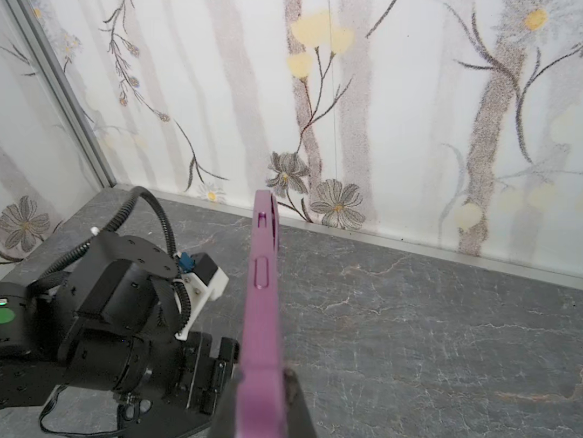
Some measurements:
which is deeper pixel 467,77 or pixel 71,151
pixel 71,151
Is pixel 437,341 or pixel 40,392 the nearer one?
pixel 40,392
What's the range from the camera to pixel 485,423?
approximately 43.5 cm
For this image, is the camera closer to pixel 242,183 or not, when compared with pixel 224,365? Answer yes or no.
no
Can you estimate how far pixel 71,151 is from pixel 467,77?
approximately 81.1 cm
